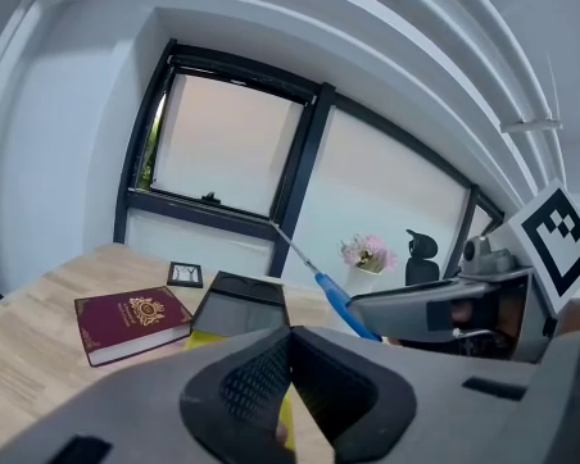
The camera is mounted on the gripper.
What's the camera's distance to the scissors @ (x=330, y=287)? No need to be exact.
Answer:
About 165 millimeters
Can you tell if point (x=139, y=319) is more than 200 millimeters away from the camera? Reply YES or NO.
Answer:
YES
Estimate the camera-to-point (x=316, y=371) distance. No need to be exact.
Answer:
About 77 millimeters
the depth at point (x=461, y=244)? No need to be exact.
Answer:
About 1522 millimeters
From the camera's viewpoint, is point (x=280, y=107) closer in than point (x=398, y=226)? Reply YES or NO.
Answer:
YES
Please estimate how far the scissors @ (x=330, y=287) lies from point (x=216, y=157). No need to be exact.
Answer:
About 1144 millimeters
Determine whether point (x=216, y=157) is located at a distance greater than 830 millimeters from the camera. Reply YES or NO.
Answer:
YES
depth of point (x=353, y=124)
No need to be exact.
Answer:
About 1111 millimeters
